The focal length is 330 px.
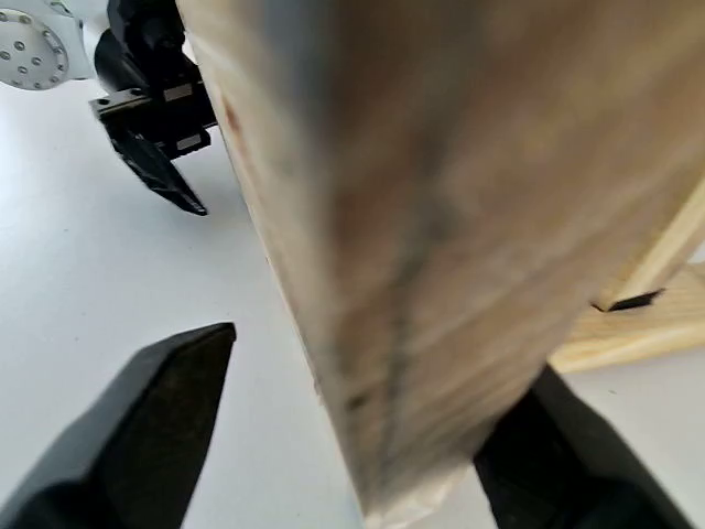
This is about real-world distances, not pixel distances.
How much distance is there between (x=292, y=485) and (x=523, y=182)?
0.431 ft

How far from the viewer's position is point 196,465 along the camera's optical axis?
2.95 inches

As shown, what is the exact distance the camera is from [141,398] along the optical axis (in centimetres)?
6.0

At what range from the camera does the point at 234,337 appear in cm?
9.7

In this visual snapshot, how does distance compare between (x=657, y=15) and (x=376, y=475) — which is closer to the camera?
(x=657, y=15)

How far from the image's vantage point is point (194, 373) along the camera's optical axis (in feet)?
0.25

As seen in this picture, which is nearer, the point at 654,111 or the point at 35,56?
the point at 654,111

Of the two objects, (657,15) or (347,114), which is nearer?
(657,15)

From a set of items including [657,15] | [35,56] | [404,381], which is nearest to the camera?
[657,15]

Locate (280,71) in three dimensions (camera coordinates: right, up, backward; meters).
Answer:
(-0.014, 0.045, -0.069)

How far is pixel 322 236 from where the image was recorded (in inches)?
2.38

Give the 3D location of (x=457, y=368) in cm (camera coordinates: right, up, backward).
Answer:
(2.0, -1.4, -6.0)

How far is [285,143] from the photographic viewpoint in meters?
0.07

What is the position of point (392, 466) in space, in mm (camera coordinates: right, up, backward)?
(10, -38, -72)

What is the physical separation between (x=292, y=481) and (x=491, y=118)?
13.6cm

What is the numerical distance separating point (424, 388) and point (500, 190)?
1.41 inches

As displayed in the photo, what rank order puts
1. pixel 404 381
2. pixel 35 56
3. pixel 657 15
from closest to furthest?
1. pixel 657 15
2. pixel 404 381
3. pixel 35 56

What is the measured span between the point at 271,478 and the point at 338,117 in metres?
0.13

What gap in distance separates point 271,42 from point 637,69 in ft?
0.21

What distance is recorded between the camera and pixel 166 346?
7.4 cm

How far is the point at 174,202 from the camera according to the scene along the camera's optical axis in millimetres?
240

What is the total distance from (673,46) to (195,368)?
0.10m

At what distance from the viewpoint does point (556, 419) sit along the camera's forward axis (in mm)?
59
